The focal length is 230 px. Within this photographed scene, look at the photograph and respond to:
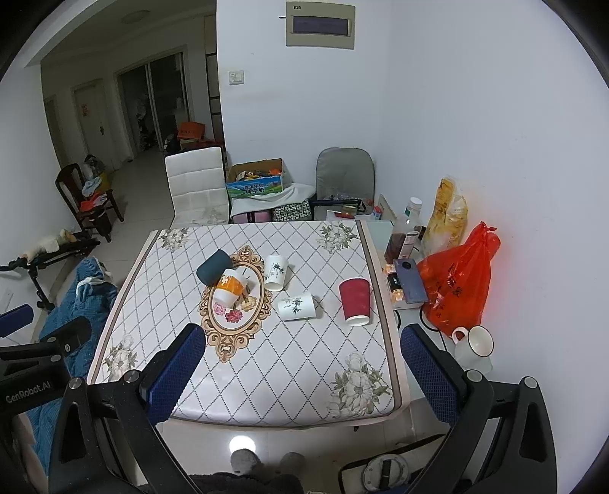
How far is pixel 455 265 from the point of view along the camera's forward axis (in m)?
0.572

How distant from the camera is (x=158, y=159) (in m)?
3.817

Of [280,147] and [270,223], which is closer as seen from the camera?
[270,223]

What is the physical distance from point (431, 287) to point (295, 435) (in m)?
1.028

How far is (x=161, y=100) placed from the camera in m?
3.252

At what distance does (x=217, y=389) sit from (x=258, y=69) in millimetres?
1564

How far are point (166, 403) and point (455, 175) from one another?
0.917 m

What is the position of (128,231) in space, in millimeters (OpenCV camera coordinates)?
(-2246, -337, 2379)

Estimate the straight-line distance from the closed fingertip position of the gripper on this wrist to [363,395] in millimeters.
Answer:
519

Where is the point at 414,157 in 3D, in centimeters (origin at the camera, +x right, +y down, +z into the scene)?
(52.9, -47.6, 94.9)

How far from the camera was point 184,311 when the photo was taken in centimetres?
67.4

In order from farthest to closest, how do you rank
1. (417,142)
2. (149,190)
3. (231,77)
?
(149,190) > (231,77) > (417,142)

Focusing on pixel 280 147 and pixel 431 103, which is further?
pixel 280 147

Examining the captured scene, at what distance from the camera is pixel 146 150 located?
4282 millimetres

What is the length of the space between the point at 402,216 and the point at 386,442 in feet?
3.986

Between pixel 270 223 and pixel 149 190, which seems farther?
pixel 149 190

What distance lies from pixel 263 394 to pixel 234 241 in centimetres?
60.1

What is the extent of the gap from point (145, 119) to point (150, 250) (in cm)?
488.3

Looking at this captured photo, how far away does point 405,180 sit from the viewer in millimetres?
1081

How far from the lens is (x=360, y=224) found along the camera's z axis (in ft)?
3.327

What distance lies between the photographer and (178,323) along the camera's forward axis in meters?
0.639

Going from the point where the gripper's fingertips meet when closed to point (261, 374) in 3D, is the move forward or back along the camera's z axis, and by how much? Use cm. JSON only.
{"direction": "forward", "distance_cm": 42.1}

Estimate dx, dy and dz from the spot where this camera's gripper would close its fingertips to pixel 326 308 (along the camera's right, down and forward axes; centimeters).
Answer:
(7.1, 12.1, 57.6)

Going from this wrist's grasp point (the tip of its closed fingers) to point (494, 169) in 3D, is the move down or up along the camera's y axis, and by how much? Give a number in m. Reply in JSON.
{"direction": "up", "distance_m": 0.288}

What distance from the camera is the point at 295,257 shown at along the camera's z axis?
2.810ft

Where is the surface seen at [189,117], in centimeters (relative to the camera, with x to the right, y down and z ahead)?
(-210.7, -260.1, 341.4)

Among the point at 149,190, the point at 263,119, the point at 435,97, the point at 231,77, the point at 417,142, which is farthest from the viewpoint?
the point at 149,190
